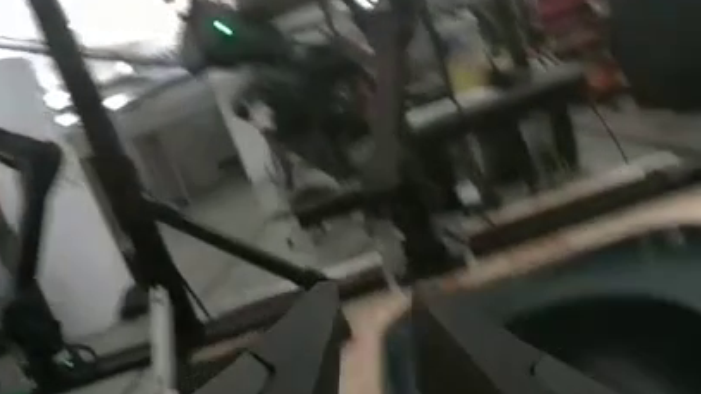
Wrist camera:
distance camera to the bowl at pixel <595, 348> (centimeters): 37.1
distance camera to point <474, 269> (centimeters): 75.1
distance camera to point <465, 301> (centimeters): 63.0
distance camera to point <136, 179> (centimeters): 78.6
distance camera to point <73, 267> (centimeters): 432.6
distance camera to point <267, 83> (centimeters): 55.5
